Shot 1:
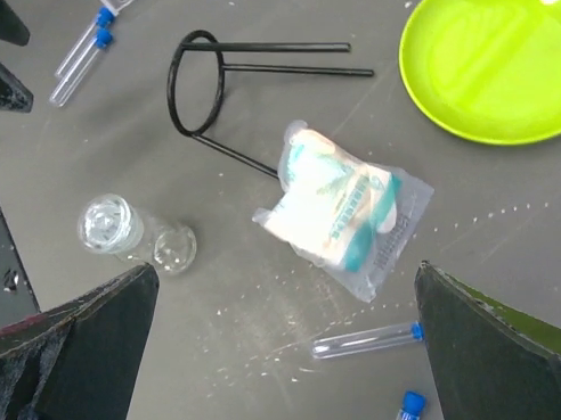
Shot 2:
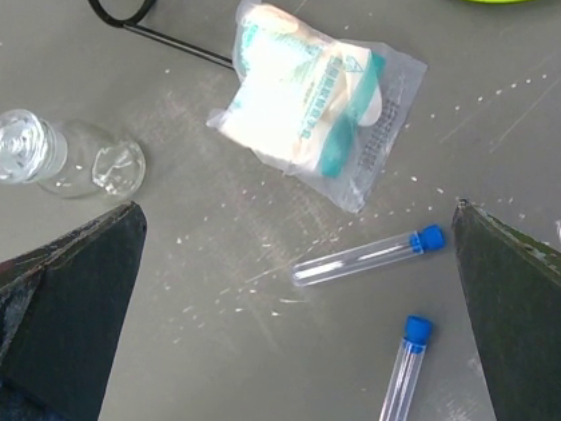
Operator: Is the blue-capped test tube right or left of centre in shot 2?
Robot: right
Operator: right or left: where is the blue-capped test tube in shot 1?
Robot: left
